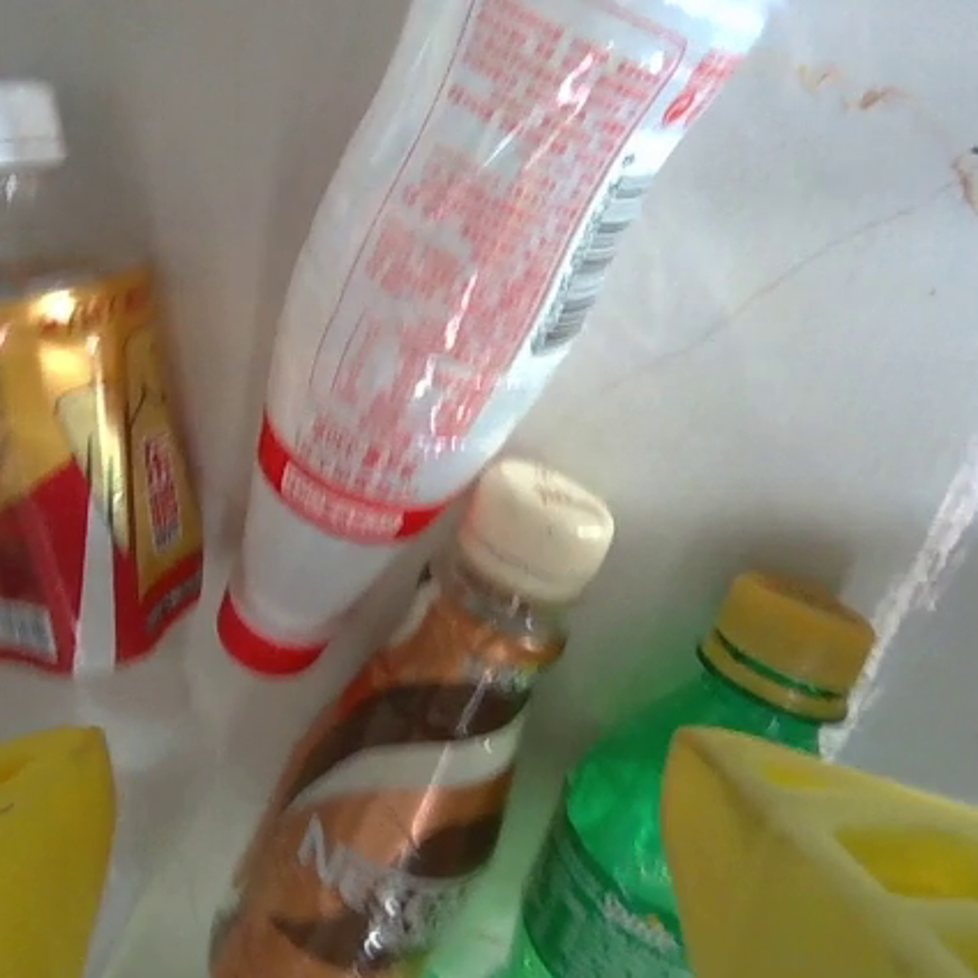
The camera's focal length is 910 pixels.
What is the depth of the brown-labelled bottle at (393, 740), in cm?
21.1
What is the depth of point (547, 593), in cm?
19.1
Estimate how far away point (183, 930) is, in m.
0.325
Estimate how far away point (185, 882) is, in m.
0.314
